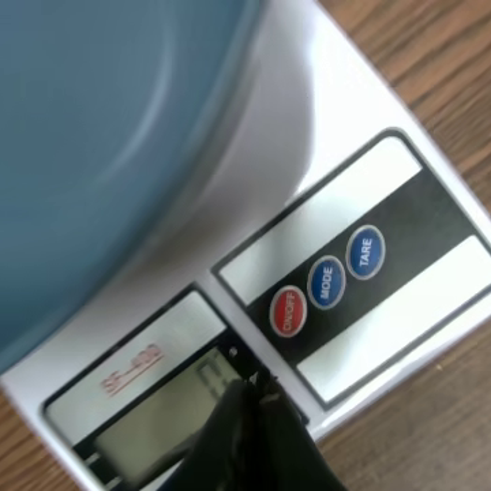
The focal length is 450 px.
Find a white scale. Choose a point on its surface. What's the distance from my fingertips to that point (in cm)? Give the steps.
Where the fingertips would meet: at (256, 403), depth ≈ 9.5 cm
White scale: at (336, 265), depth ≈ 13.0 cm
Ahead = object depth − fingertip depth = 13.0 − 9.5 = 3.5 cm
Right of the fingertips ≈ 2.3 cm
Down from the fingertips ≈ -2.8 cm
Total distance = √(ahead² + right² + down²) = √(3.5² + 2.3² + (-2.8)²) = 5.0 cm
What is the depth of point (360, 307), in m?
0.13
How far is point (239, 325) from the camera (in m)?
0.13
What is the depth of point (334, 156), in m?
0.13
